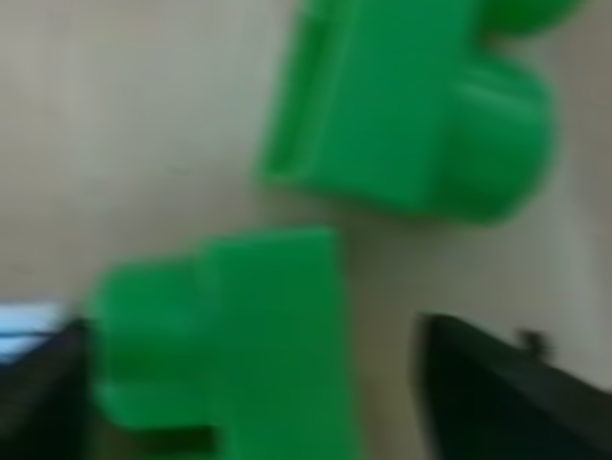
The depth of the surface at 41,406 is 7.6 centimeters.
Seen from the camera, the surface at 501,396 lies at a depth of 8.7 centimeters.
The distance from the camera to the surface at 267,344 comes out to 10.4 centimeters.
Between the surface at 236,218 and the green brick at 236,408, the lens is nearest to the green brick at 236,408.
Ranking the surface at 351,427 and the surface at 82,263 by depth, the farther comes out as the surface at 82,263.
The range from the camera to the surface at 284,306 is 10.4 centimeters.
